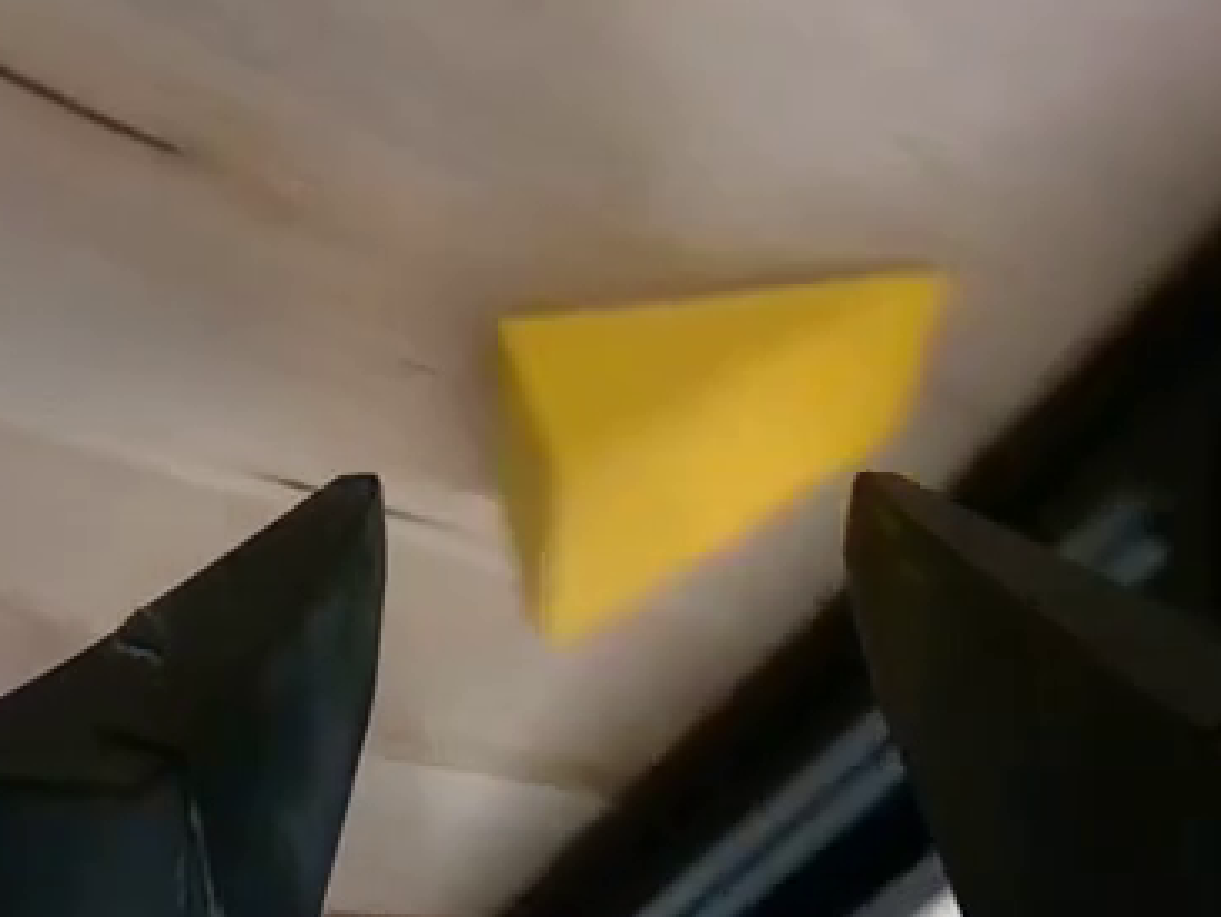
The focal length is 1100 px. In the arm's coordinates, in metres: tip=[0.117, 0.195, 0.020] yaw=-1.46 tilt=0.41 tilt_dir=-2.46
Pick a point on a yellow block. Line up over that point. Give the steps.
Yellow block: pixel (710, 420)
Where the gripper would land: (608, 436)
Error right in the picture ≈ 0.015 m
Error up in the picture ≈ -0.005 m
Picture right, in the arm's axes = (cos(yaw), sin(yaw)) = (cos(-1.46), sin(-1.46)) = (0.111, -0.994)
Picture up, in the arm's axes = (-sin(yaw), cos(yaw)) = (0.994, 0.111)
Move = error right × picture right + error up × picture up = 0.015 × (0.111, -0.994) + (-0.005) × (0.994, 0.111) = (-0.003, -0.015) m
New position = tip + move = (0.117, 0.195) + (-0.003, -0.015) = (0.114, 0.180) m
Distance to move = √((-0.003)² + (-0.015)²) = 0.015 m
Lined up before moving (within 0.02 m)? 0.015 < 0.02, so yes
